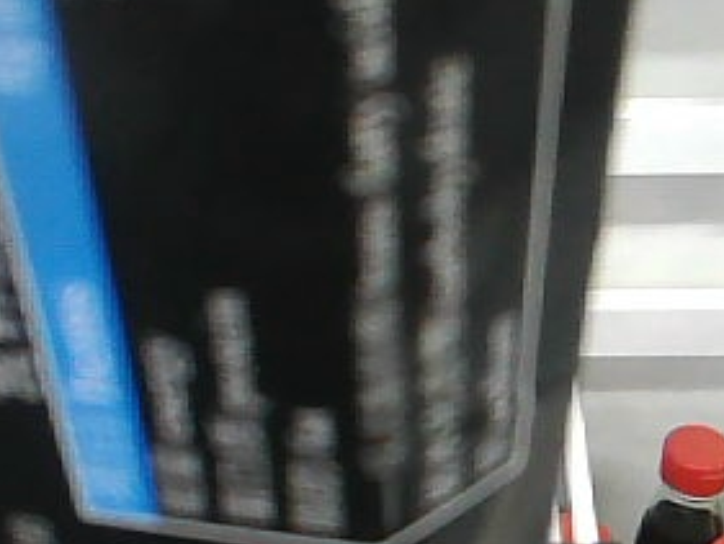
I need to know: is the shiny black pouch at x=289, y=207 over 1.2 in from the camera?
yep
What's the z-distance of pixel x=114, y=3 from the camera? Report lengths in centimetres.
4.6 cm
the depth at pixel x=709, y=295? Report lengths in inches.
23.1 in
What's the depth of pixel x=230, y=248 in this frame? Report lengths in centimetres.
5.0 cm
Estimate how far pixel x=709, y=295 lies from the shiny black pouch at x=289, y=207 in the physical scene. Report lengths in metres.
0.562 m
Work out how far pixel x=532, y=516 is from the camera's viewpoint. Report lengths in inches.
2.5 in
